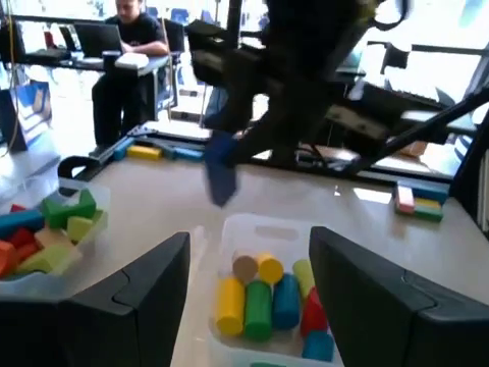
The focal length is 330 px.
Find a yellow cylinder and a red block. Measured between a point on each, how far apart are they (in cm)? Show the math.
Yellow cylinder: at (230, 297), depth ≈ 37.1 cm
Red block: at (314, 317), depth ≈ 33.9 cm
Difference across the image ≈ 8.5 cm
Depth difference = 37.1 - 33.9 = 3.2 cm
Straight-line distance = √(difference across the image² + depth difference²) = √(8.5² + 3.2²) = 9.1 cm
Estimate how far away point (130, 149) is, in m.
0.748
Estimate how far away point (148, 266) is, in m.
0.075
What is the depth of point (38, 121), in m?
2.915
